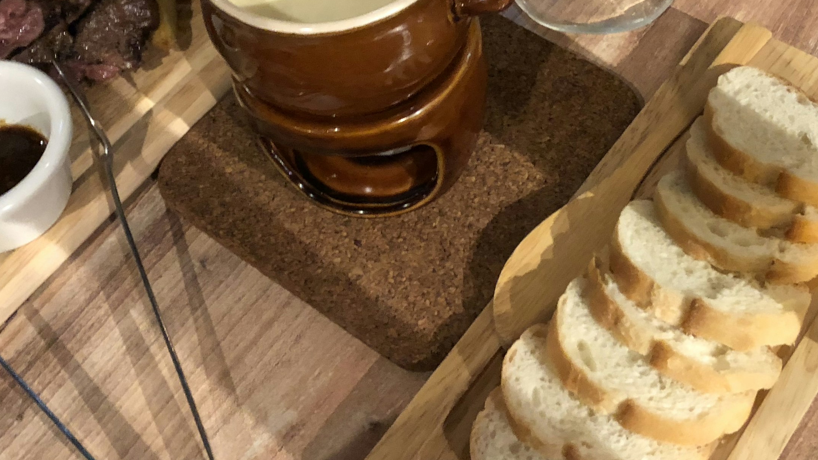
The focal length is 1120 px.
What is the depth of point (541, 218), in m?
0.407
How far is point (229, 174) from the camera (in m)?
0.422
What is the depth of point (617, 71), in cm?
45.0
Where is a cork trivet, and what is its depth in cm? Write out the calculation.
Position in the image: (422, 244)
Edges: (243, 257), (635, 113)
Size in pixels = √((635 − 243)² + (257 − 113)²) = 418 px
Real size ≈ 15.3 cm
Distance from the camera = focal length × real size / size in pixels = 1120 × 15.3 / 418 = 41.0 cm
